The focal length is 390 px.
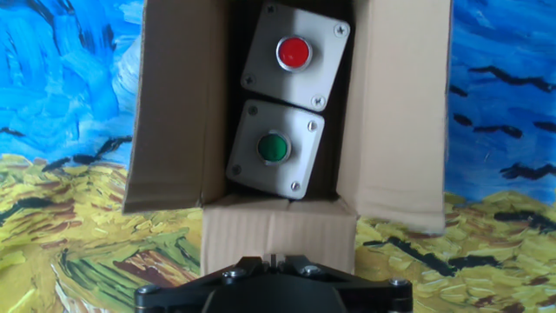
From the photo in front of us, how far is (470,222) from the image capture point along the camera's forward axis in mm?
393

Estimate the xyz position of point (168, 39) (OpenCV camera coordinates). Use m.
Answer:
(-0.066, -0.067, 0.235)

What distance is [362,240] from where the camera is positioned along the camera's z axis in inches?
15.51

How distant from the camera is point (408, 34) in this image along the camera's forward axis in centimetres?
23.9

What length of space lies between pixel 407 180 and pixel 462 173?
0.637 feet

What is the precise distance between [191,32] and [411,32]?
0.14 metres

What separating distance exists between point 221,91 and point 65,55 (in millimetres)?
208

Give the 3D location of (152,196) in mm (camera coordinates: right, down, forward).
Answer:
(-76, 26, 233)

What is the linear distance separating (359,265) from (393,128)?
0.660 feet

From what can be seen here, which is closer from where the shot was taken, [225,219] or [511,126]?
[225,219]

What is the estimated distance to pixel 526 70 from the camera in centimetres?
39.4

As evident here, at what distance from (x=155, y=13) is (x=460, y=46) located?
305mm

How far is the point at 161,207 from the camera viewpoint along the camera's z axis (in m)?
0.24

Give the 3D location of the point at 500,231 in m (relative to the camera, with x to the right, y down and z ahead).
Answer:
(0.219, 0.078, 0.392)

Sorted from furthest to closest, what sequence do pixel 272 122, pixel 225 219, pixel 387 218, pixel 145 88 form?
pixel 272 122
pixel 225 219
pixel 387 218
pixel 145 88

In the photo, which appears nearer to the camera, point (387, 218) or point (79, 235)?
point (387, 218)

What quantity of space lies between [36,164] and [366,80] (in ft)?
1.10

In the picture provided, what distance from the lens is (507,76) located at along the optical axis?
39.5cm

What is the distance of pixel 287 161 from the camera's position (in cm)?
31.8

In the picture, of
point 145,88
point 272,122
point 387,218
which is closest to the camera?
point 145,88

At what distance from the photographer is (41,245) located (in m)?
0.40

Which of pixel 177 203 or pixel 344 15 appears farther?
pixel 344 15

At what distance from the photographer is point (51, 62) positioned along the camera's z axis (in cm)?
40.5
